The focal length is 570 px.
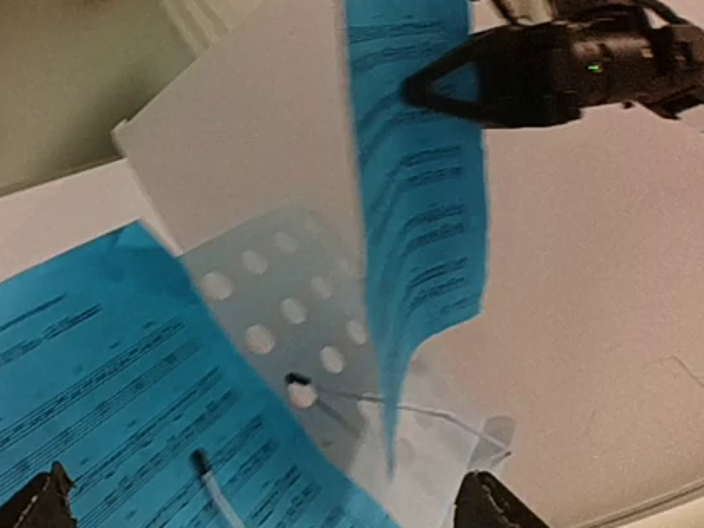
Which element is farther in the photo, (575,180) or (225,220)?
(225,220)

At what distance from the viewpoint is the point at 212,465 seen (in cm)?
27.4

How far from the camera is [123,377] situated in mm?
262

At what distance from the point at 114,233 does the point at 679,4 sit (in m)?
0.692

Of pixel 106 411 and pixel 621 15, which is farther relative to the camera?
pixel 621 15

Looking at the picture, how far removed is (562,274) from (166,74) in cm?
96.4

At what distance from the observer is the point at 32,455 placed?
0.209 meters

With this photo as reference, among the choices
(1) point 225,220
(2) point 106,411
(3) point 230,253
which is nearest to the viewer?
(2) point 106,411

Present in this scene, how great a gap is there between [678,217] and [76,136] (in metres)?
0.966

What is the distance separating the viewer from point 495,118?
34.6 cm

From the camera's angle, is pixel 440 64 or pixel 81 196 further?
pixel 81 196

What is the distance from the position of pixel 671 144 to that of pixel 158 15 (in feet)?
3.960

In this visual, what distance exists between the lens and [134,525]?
8.92 inches

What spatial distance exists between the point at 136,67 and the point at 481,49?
101.7 cm

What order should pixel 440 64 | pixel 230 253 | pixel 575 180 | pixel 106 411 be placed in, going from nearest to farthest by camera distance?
1. pixel 106 411
2. pixel 440 64
3. pixel 230 253
4. pixel 575 180

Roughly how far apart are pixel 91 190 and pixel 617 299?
2.619ft

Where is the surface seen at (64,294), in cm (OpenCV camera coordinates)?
(-14.2, 1.7, 25.8)

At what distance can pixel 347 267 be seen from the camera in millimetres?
455

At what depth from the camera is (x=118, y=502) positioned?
22.7cm

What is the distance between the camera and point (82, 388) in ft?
0.800

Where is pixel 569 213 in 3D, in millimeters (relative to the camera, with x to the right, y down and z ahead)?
(292, -62, 730)

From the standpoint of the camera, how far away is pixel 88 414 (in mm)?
239

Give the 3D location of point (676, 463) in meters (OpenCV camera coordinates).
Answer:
(0.524, 0.321, 0.783)
